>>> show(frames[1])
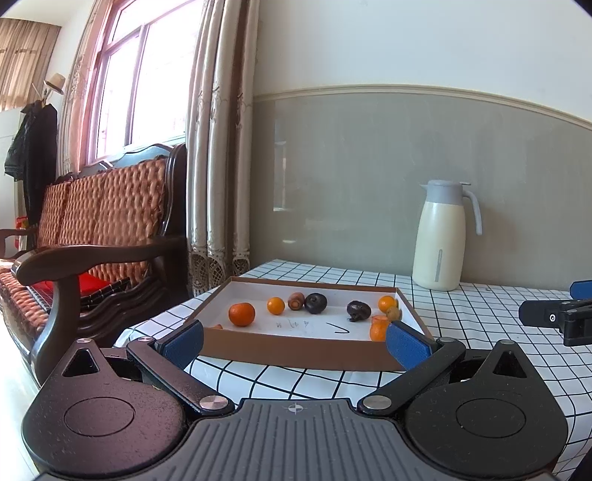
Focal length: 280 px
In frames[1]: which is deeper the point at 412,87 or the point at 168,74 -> The more distant is the point at 168,74.
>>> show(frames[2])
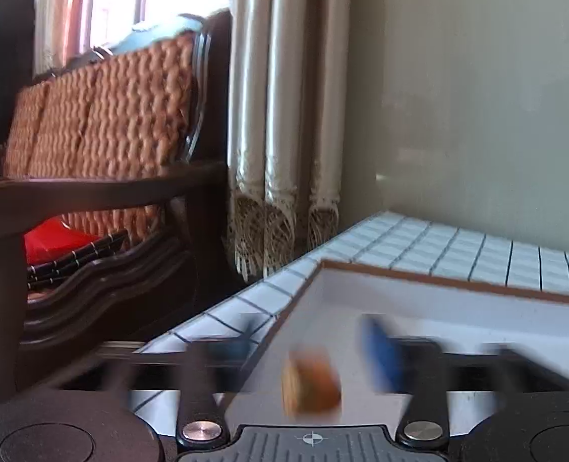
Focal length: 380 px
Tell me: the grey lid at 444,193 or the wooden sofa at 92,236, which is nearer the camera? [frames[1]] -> The grey lid is in front.
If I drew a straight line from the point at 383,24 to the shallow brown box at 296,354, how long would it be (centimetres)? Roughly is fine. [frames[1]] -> approx 100 centimetres
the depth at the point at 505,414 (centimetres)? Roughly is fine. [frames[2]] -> 6 centimetres or so.
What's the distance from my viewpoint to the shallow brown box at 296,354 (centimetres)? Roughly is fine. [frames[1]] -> The depth is 33 centimetres.
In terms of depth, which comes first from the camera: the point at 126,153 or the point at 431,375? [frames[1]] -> The point at 431,375 is closer to the camera.
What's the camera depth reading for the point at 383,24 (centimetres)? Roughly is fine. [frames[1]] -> Close to 70 centimetres.
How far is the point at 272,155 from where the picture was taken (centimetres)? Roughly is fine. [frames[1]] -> Maybe 89 centimetres.
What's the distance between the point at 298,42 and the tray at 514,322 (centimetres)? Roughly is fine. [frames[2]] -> It comes to 52 centimetres.
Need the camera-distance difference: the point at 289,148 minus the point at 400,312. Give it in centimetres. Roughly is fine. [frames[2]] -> 29 centimetres behind.
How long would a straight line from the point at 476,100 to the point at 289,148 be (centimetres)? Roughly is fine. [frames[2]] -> Best guess: 33 centimetres.
